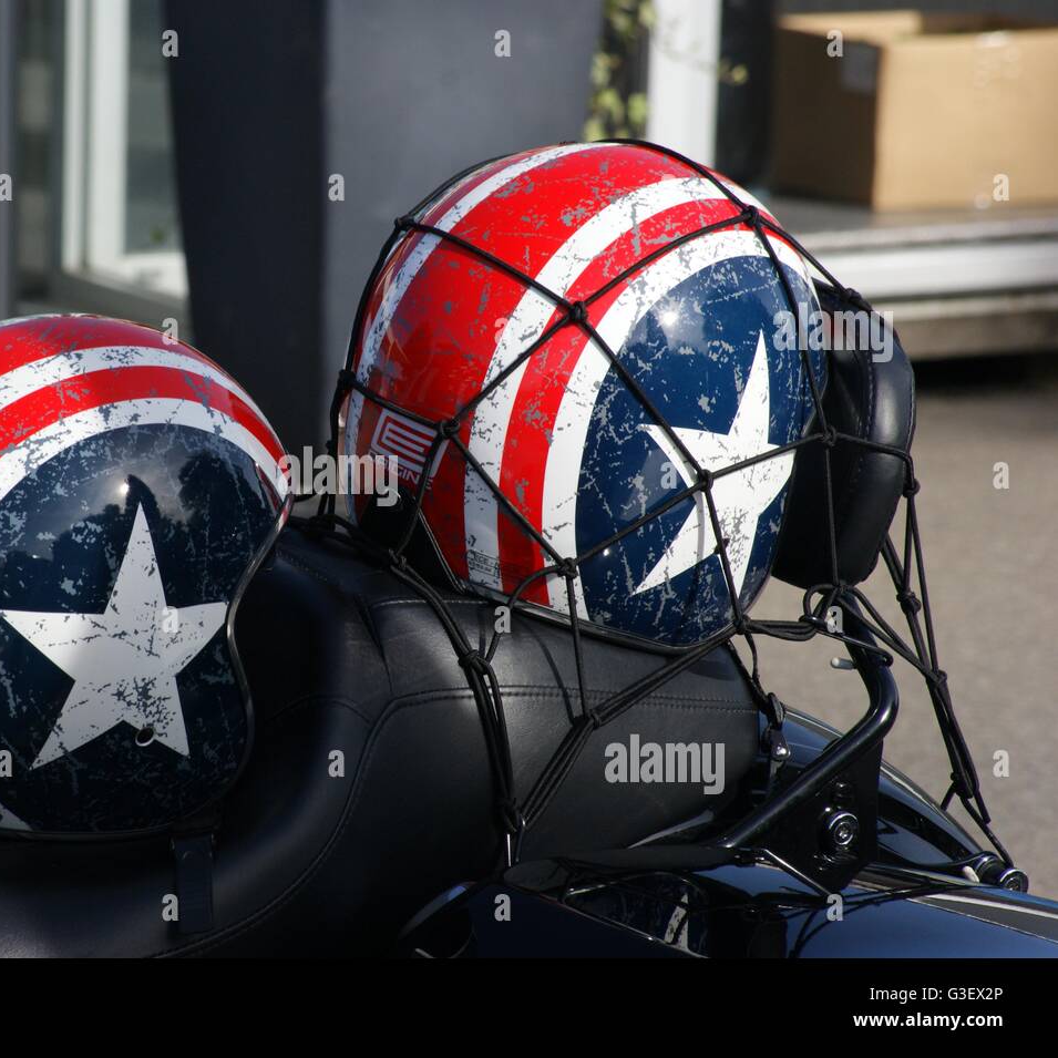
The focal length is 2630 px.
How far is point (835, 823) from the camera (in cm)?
131.6
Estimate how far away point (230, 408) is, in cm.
132.5
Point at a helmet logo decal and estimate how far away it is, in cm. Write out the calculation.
Pixel: (726, 486)
Edge pixels: (648, 591), (760, 331)
Size in the image = √((760 - 648)² + (591 - 331)²) = 283 px
Actual size ≈ 14.5 cm
Depth = focal length × actual size / size in the image = 2630 × 14.5 / 283 = 134.8 cm
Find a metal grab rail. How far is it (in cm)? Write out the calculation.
Pixel: (838, 746)
Edge pixels: (740, 846), (886, 663)
Size in the image = √((886 - 740)² + (846 - 663)²) = 234 px
Actual size ≈ 11.7 cm
Depth = focal length × actual size / size in the image = 2630 × 11.7 / 234 = 131.5 cm
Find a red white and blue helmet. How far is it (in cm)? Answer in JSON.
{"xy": [33, 578], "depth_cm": 125.5}
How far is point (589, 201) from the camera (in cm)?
136.2
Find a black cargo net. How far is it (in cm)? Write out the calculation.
Pixel: (697, 491)
Edge pixels: (357, 330), (1008, 854)
Size in the image = √((1008 - 357)² + (854 - 330)²) = 836 px
Actual size ≈ 43.1 cm
Depth = focal length × actual size / size in the image = 2630 × 43.1 / 836 = 135.6 cm
